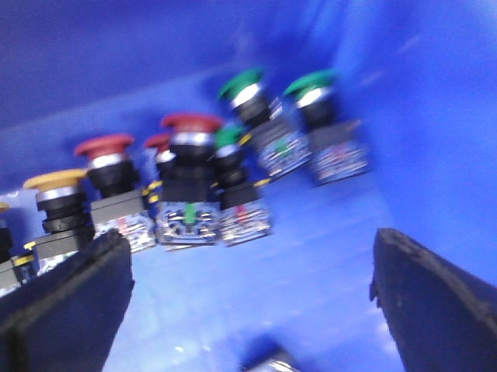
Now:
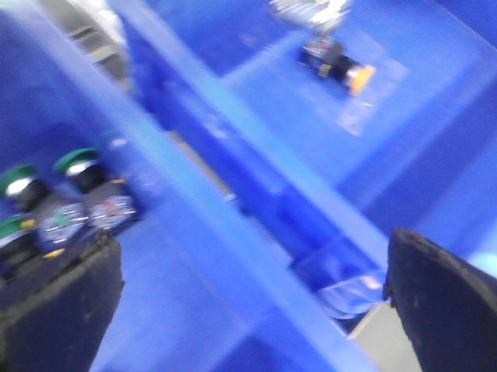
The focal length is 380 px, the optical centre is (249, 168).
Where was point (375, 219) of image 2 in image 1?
out of view
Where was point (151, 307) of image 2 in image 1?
[344, 279]
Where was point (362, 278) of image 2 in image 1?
out of view
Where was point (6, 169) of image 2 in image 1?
[223, 65]
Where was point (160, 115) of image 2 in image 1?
hidden
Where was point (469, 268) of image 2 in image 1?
on the gripper
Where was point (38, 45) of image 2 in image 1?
out of view
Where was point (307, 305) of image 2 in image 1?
out of view
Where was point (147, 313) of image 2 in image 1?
[338, 285]
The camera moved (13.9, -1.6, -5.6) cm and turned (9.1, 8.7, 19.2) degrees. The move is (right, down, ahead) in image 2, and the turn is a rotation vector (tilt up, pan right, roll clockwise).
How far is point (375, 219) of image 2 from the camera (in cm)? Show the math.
In image 1: out of view, so can't triangulate
Estimated depth ≈ 38.3 cm
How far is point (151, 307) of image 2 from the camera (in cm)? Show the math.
In image 1: (344, 279)
Lens distortion: small
With the camera's turn undone = (344, 279) rotated by (-9.1, -8.7, -19.2) degrees = (330, 313)
Disparity in x = 330 − 151 = 179 px
Pixels from centre = 330 − 249 = 81 px
Depth = (focal length × move right − pixels from centre × move ahead) / disparity = (380 × 13.9 − 81 × (-5.6)) / 179 = (5282 − (-453.6)) / 179 = 5735.6 / 179 = 32.0 cm
